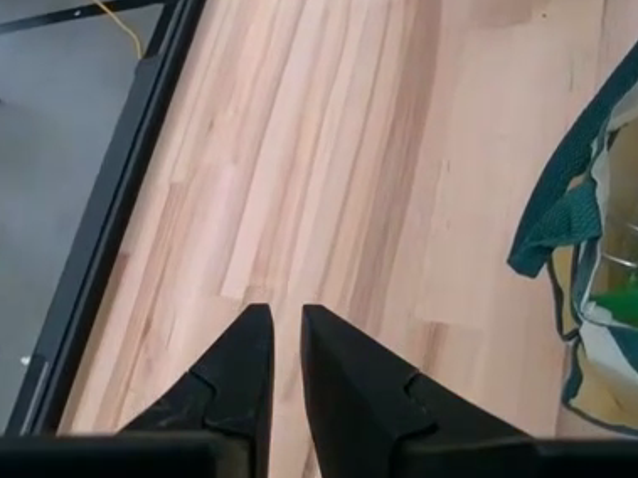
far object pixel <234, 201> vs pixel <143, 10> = Pixel <143, 10>.
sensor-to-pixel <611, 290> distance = 0.23 m.
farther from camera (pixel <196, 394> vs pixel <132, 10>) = Pixel <132, 10>.
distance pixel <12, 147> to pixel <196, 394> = 2.30 m.
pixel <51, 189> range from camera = 1.82 m.
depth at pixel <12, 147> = 2.00 m.
